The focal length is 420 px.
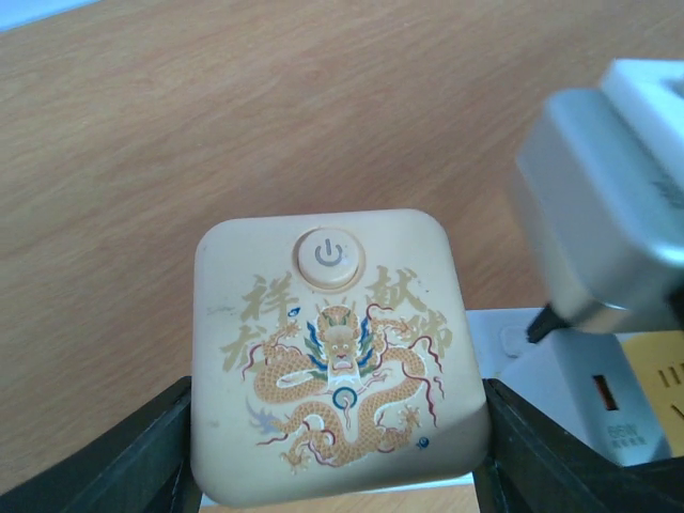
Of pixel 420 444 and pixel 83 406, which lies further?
pixel 83 406

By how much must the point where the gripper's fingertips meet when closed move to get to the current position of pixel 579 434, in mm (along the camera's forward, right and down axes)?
(46, 82, 28)

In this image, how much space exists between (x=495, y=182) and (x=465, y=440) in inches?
9.86

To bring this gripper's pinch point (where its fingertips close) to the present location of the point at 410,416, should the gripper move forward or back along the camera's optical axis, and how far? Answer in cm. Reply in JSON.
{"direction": "back", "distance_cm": 1.9}

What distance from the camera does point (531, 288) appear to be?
25.7cm

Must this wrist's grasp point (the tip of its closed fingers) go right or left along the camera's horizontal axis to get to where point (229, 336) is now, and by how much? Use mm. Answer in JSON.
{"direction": "left", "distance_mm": 21}

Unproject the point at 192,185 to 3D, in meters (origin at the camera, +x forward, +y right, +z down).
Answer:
(0.271, -0.095, -0.044)

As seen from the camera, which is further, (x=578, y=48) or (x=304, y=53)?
(x=578, y=48)

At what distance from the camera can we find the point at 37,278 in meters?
0.232

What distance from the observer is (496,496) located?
83 millimetres

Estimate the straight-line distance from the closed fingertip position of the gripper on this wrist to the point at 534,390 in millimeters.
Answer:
108

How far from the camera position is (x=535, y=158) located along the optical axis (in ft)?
0.265

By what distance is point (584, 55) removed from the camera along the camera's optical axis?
14.83 inches

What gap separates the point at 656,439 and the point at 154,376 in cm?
21.4

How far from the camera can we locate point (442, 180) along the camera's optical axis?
29.1cm

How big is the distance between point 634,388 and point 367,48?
0.312 meters

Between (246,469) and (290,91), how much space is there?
29.7cm

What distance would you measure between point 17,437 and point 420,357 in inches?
8.38

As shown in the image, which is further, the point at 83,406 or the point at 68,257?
the point at 68,257

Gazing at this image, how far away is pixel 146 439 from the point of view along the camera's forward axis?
0.069m

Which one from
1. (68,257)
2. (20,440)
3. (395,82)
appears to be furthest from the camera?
(395,82)

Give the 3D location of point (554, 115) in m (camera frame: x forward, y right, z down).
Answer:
(0.076, 0.039, -0.025)

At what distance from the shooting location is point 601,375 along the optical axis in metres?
0.149

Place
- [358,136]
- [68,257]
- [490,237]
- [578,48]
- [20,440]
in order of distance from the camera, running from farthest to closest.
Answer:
[578,48] > [358,136] > [490,237] > [68,257] > [20,440]

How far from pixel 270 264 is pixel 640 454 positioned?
139mm

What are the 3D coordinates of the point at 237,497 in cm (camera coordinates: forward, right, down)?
(7.1, -1.7, 4.2)

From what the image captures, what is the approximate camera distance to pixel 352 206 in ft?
0.900
